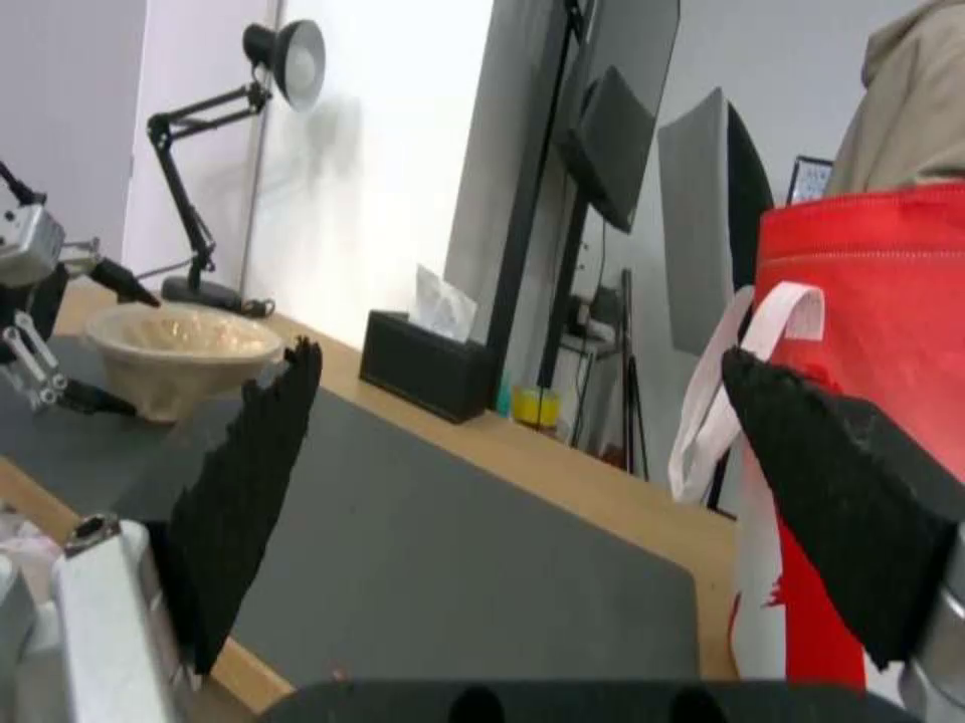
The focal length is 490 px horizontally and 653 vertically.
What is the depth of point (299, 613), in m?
0.340
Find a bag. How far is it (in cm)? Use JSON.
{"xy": [859, 292], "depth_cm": 23.2}
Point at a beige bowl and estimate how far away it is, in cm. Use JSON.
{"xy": [152, 354], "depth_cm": 47.4}
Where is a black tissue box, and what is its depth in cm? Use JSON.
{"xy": [443, 375], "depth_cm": 80.3}
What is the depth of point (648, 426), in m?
2.981
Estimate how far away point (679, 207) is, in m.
1.912
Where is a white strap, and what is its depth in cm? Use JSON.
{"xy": [792, 309], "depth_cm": 24.8}
